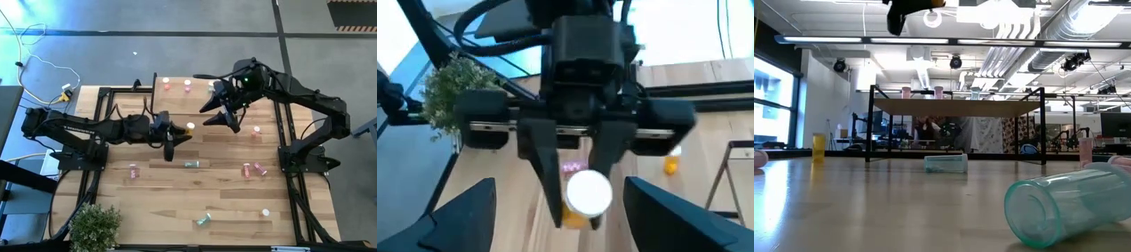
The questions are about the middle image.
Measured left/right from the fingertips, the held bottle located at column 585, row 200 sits 1.5cm to the right.
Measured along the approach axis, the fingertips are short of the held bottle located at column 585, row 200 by 3.9cm.
